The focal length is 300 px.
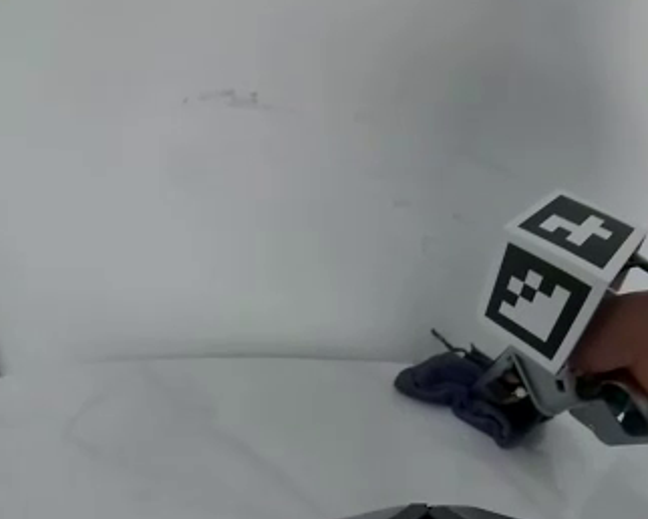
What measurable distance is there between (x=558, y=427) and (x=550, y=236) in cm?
22.2

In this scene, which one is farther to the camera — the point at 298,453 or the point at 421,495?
the point at 298,453

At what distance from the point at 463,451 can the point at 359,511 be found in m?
0.103

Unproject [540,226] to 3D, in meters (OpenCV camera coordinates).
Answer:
(0.111, -0.025, 0.140)

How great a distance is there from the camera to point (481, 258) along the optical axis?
33.7 cm

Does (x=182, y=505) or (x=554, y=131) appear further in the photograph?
(x=554, y=131)

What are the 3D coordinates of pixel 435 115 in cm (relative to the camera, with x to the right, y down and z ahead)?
(11.2, -16.5, 32.7)

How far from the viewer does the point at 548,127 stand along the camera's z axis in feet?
1.024

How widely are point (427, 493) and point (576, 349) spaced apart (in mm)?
133

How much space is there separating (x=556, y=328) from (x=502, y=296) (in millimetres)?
37

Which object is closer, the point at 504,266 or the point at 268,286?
the point at 504,266

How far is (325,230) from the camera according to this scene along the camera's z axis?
0.351 meters

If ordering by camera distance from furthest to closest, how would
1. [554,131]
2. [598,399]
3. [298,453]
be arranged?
[554,131] → [298,453] → [598,399]

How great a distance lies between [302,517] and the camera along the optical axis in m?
0.133

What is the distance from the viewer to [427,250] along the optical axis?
13.49 inches

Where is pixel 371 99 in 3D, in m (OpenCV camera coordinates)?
(0.042, -0.174, 0.332)

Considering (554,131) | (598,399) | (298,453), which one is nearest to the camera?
(598,399)

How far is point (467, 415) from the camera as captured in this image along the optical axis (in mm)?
221

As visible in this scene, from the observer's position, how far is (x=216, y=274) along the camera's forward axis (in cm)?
36.6

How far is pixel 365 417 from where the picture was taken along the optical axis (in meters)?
0.228

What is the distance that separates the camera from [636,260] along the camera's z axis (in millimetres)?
106

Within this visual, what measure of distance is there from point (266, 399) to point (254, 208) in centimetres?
20.3

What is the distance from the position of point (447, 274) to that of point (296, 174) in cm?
20.2
